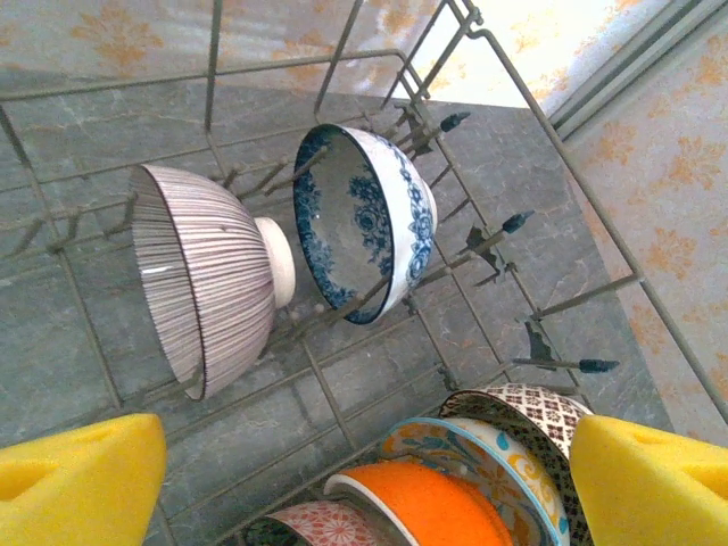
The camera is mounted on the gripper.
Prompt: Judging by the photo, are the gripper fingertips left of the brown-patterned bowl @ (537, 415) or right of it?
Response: left

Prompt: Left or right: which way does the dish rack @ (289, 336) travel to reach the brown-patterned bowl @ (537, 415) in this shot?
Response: right

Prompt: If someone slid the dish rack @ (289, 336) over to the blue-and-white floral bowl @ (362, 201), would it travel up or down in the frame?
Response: up

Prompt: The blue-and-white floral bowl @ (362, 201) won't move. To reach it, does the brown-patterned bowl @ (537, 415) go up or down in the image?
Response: up

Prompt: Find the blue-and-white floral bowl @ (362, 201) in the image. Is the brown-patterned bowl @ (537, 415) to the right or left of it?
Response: right

